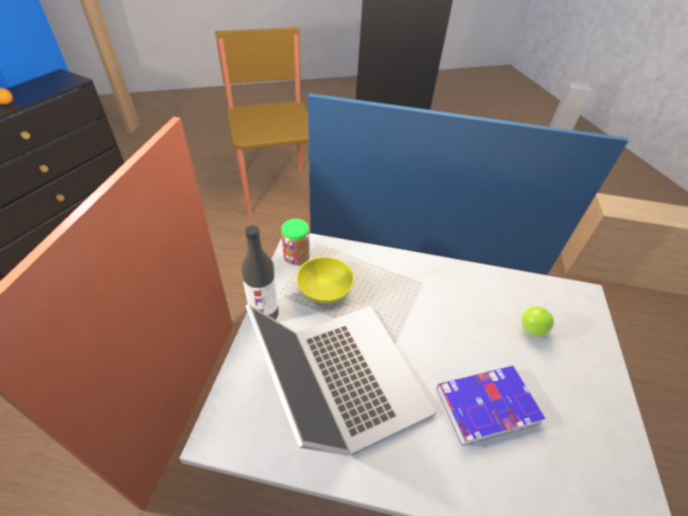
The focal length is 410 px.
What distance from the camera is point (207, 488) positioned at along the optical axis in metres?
1.393

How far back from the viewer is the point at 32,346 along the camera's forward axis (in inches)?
30.75

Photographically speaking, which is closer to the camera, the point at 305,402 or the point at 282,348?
the point at 305,402

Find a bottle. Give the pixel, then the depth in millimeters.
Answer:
(259, 275), 944 millimeters

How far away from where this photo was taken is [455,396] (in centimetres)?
93.8

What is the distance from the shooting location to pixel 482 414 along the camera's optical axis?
0.910m

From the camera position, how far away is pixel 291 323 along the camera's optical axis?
1.085 metres

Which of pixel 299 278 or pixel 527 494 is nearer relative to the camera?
pixel 527 494

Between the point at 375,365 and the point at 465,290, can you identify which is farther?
the point at 465,290

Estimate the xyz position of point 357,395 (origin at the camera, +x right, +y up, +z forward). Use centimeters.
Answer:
(3.0, -31.3, 94.2)

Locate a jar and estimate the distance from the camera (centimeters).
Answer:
(295,242), 115.5 centimeters

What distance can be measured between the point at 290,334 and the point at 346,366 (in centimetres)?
15.5

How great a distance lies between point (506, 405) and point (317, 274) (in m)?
0.588

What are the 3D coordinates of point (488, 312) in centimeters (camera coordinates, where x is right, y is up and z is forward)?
(39.9, -15.1, 114.2)

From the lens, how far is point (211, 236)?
224.4 cm

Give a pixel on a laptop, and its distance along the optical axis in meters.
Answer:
(341, 382), 0.962 meters

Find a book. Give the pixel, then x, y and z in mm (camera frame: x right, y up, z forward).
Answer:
[488, 404], at (326, -330, 927)

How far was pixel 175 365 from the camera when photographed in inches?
53.81

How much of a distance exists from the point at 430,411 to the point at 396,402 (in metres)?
0.077

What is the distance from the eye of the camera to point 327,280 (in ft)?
3.898

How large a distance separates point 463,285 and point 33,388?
3.446 feet
